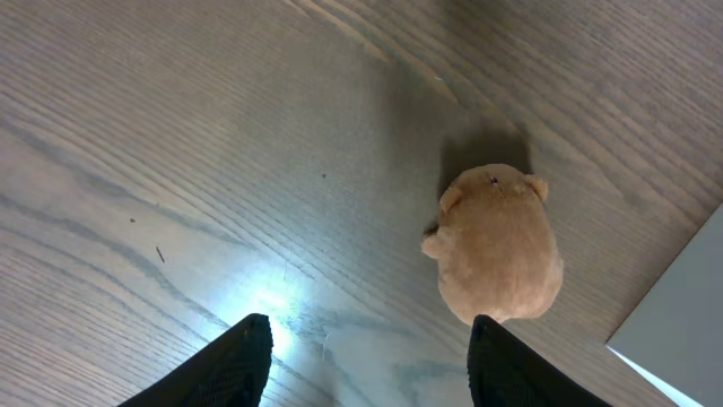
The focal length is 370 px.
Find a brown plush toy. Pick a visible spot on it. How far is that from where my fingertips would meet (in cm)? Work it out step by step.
Where the fingertips would meet: pixel (360, 334), depth ≈ 9.5 cm
Brown plush toy: pixel (490, 244), depth ≈ 22.0 cm
Forward = object depth − fingertip depth = 22.0 − 9.5 = 12.5 cm
Right of the fingertips ≈ 7.7 cm
Down from the fingertips ≈ -0.9 cm
Total distance = √(forward² + right² + down²) = √(12.5² + 7.7² + (-0.9)²) = 14.7 cm
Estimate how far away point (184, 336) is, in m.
0.297
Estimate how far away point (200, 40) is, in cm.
28.7
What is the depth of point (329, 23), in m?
0.289
